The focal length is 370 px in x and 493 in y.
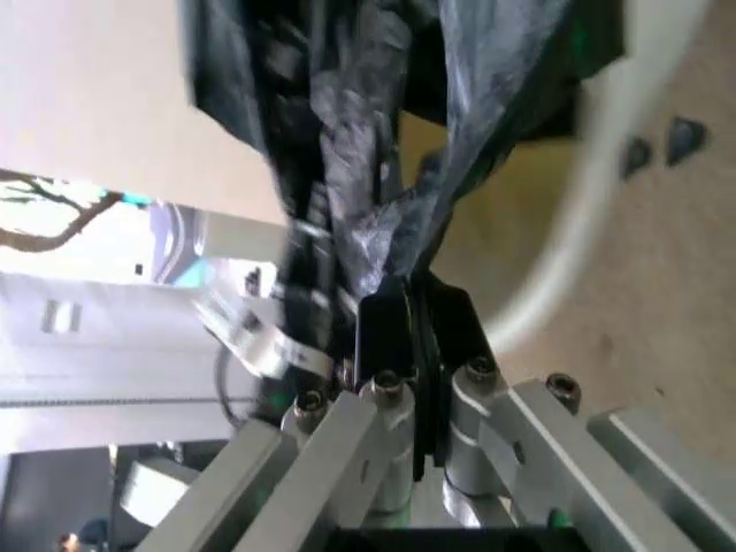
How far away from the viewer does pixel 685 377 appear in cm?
45.6

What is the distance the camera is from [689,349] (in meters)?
0.455

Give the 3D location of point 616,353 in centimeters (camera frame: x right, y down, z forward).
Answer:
(36.2, 8.1, 52.9)

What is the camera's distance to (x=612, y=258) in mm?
550

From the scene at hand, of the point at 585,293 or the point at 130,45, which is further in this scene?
the point at 585,293

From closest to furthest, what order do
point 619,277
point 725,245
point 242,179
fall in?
point 725,245 → point 619,277 → point 242,179

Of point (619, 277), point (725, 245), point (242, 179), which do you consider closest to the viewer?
point (725, 245)

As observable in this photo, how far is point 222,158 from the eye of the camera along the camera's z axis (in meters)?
0.637

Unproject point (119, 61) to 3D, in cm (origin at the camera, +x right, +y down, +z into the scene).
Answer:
(-32.1, -21.2, 48.5)

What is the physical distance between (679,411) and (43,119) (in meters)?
0.903

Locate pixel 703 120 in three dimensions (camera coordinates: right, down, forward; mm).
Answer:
(428, -149, 466)

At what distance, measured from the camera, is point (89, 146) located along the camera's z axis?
576mm

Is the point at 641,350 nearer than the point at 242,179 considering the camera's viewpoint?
Yes

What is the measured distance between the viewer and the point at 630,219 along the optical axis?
1.747 ft

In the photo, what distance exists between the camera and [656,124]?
0.513 m

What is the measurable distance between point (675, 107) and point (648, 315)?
8.33 inches

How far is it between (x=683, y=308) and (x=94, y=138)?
845 millimetres

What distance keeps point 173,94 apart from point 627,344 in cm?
69.7

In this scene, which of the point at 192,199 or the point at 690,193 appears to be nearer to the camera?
the point at 690,193

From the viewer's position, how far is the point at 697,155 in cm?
46.8

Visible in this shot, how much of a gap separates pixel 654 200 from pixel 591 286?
121 mm

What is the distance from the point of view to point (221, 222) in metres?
1.064

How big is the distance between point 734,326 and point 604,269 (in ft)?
0.516
